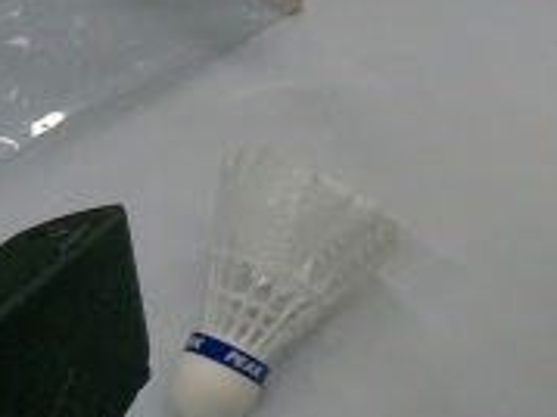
Who's farther from the camera here, point (107, 101) or point (474, 309)? Tell me briefly.
Point (107, 101) is further.
Could you estimate how far point (362, 303) is from the camera? Tell me briefly.
Somewhere near 0.236 metres.
How much distance separates the camera from point (468, 203)? Tell me briefly.
Point (468, 203) sits about 0.261 metres away.
Tell me the distance from the viewpoint to point (502, 371). Tell me briefly.
It's roughly 0.212 metres from the lens.
please estimate depth for point (119, 73)
Tell me briefly.
It's about 0.331 metres away.
What's the depth of point (546, 368) in this frame? Tell me briefly.
The camera is 0.211 metres from point (546, 368).
